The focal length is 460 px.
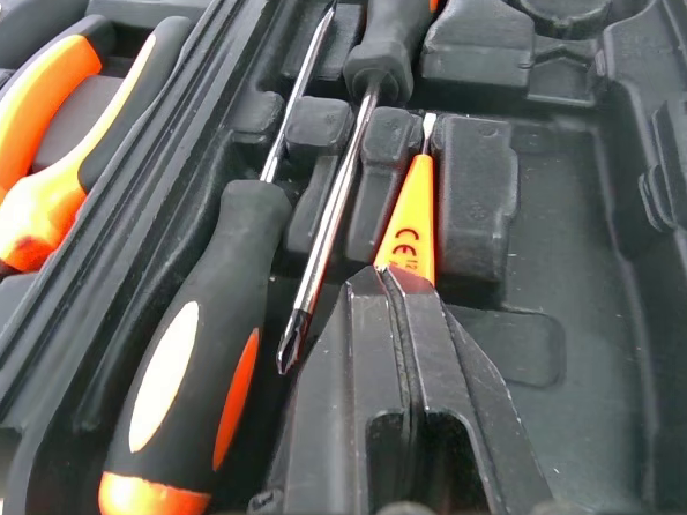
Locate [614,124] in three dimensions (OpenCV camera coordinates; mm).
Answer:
(79, -39, 130)

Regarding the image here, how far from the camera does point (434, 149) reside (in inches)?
4.93

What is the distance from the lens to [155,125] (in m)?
0.122

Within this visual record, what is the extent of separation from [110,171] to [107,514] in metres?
0.076

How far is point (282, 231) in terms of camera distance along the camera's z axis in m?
0.116

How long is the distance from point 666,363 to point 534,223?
47 millimetres

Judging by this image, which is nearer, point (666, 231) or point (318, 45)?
point (666, 231)

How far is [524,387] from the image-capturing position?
3.96 inches

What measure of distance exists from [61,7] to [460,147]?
0.166 metres

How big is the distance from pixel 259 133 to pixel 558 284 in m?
0.090

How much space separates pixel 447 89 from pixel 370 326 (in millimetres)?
92

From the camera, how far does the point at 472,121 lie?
0.124 metres

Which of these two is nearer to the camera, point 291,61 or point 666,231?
point 666,231

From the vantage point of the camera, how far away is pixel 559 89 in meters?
0.144

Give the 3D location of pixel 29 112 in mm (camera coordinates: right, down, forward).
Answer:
(-96, -45, 138)

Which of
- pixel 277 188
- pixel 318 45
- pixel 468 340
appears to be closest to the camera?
pixel 468 340

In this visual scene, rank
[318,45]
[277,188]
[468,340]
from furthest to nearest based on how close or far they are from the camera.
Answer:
1. [318,45]
2. [277,188]
3. [468,340]

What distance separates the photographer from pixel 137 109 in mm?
129

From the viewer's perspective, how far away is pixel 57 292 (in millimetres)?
95

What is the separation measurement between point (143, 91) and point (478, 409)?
0.126 metres

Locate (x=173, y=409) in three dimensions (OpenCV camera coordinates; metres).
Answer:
(-0.031, 0.028, 0.084)

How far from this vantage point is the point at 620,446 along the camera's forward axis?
96 mm

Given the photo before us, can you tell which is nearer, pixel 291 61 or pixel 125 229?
pixel 125 229
